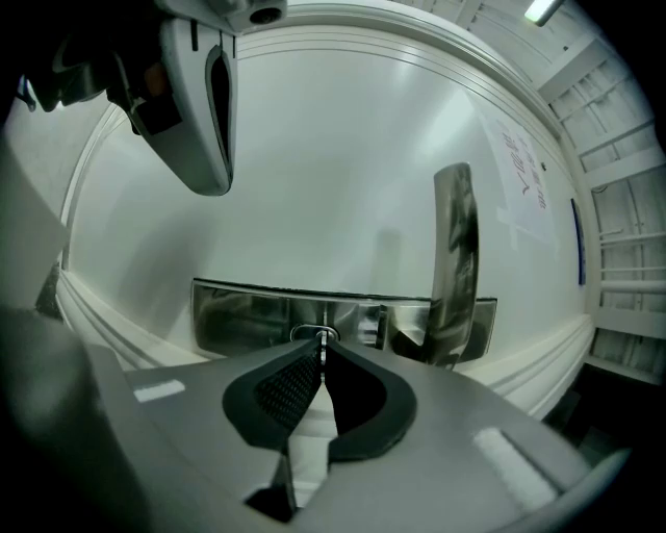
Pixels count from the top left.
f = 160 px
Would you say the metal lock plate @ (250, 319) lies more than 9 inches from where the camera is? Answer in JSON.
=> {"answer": false}
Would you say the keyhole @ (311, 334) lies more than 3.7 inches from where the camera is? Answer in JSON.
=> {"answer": true}
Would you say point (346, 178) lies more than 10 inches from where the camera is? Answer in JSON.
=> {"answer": false}
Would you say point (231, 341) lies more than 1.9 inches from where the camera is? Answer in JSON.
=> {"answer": true}
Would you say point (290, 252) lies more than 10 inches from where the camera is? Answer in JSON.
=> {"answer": false}
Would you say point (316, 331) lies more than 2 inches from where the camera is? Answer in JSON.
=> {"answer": true}
